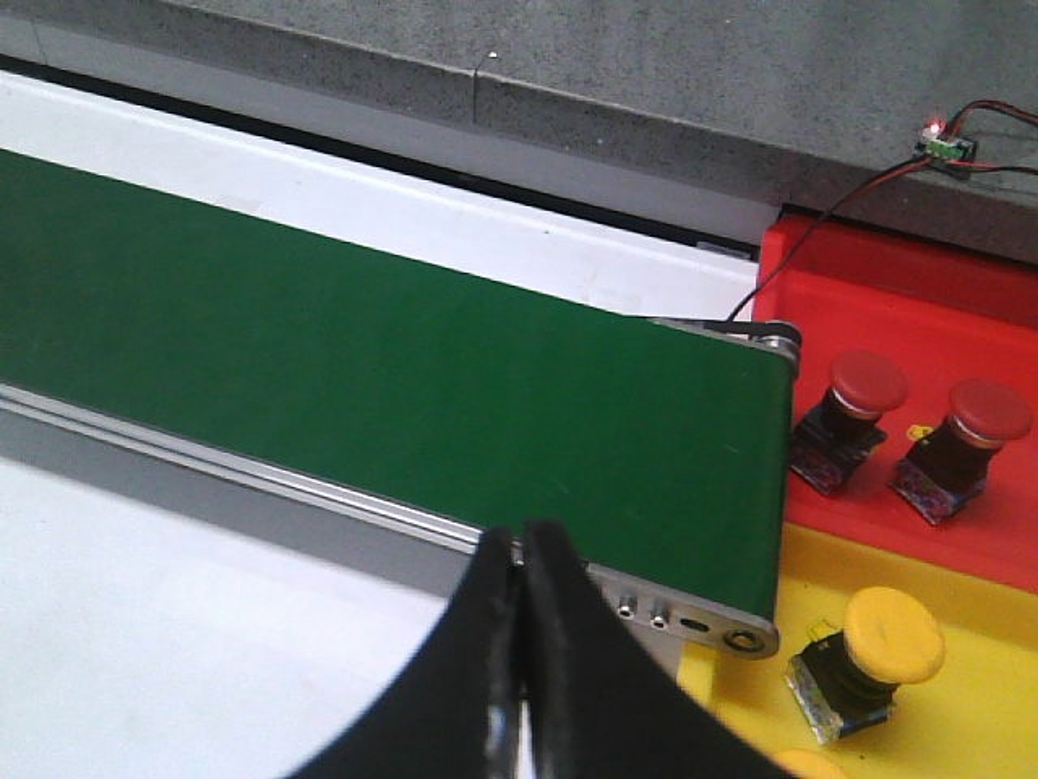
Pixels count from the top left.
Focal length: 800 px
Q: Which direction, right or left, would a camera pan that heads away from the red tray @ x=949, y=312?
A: left
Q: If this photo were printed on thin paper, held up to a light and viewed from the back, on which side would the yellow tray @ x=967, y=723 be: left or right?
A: left
